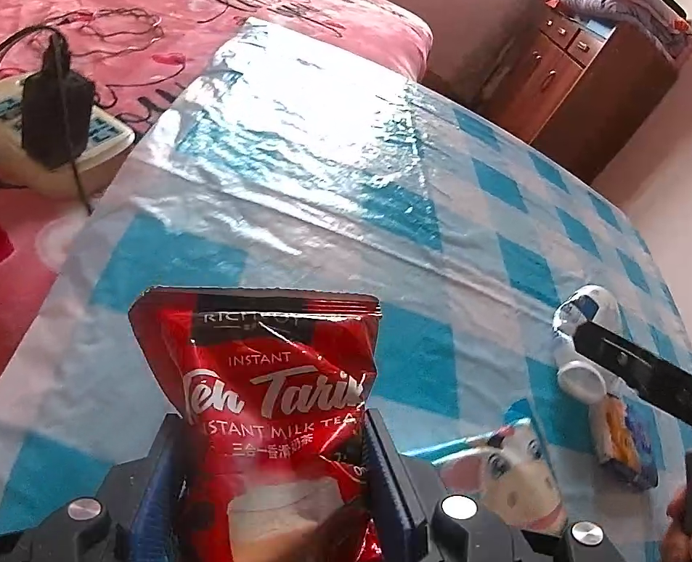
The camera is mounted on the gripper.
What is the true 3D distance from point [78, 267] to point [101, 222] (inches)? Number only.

1.1

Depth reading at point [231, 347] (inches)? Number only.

4.5

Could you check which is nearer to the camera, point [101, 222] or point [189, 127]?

point [101, 222]

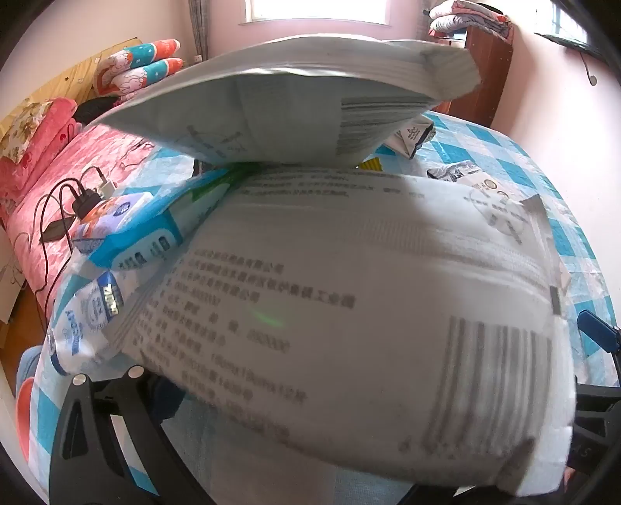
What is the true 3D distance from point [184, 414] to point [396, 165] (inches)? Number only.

10.2

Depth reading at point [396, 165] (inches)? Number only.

8.3

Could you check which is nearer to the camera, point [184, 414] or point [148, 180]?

point [184, 414]

